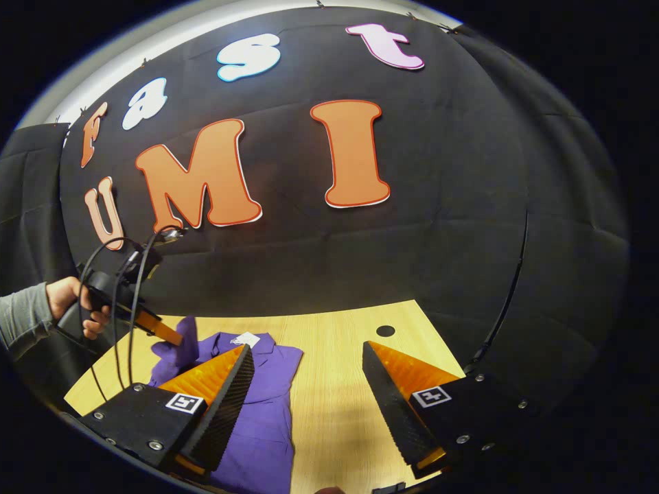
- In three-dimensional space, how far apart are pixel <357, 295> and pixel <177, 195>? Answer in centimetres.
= 62.6
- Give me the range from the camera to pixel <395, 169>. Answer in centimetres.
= 48.3
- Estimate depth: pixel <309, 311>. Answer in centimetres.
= 71.4
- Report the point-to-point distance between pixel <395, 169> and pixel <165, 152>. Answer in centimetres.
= 59.0
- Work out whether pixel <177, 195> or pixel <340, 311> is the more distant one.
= pixel <340, 311>
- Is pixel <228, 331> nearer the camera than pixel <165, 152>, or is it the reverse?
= pixel <165, 152>
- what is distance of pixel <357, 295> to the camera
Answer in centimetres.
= 68.4
